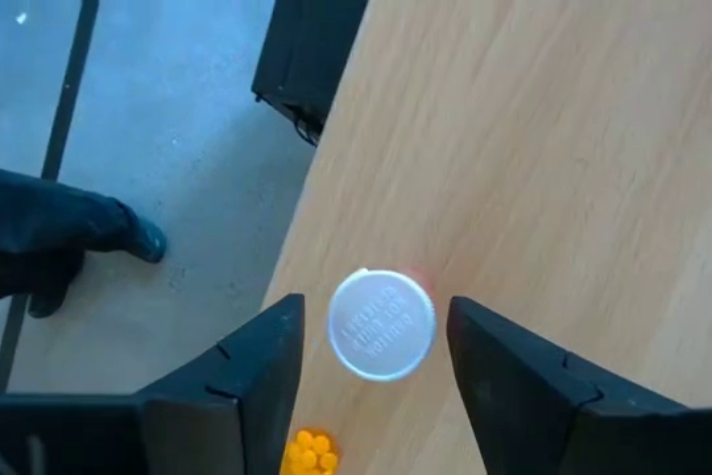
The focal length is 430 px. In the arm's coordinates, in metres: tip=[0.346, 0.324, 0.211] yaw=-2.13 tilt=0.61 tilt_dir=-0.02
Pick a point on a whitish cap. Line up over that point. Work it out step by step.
Whitish cap: pixel (381, 329)
Spot straight below the gripper: (379, 315)
Offset right in the picture ≈ 0.003 m
Offset up in the picture ≈ -0.003 m
Picture right, in the arm's axes = (cos(yaw), sin(yaw)) = (cos(-2.13), sin(-2.13)) = (-0.531, -0.848)
Picture up, in the arm's axes = (-sin(yaw), cos(yaw)) = (0.848, -0.531)
Move = offset right × picture right + offset up × picture up = 0.003 × (-0.531, -0.848) + (-0.003) × (0.848, -0.531) = (-0.004, -0.001) m
Goal = tip + move = (0.346, 0.324) + (-0.004, -0.001) = (0.342, 0.323) m
Length of the move = √((-0.004)² + (-0.001)²) = 0.004 m
Lined up to begin with (within 0.02 m)? 0.004 < 0.02, so yes
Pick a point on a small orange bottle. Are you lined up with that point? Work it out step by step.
Small orange bottle: pixel (311, 453)
Spot straight below the gripper: (379, 315)
Offset right in the picture ≈ -0.043 m
Offset up in the picture ≈ -0.053 m
Picture right, in the arm's axes = (cos(yaw), sin(yaw)) = (cos(-2.13), sin(-2.13)) = (-0.531, -0.848)
Picture up, in the arm's axes = (-sin(yaw), cos(yaw)) = (0.848, -0.531)
Move = offset right × picture right + offset up × picture up = -0.043 × (-0.531, -0.848) + (-0.053) × (0.848, -0.531) = (-0.022, 0.065) m
Goal = tip + move = (0.346, 0.324) + (-0.022, 0.065) = (0.324, 0.389) m
Length of the move = √((-0.022)² + 0.065²) = 0.069 m
Lined up (within 0.02 m)? 0.069 ≥ 0.02, so no
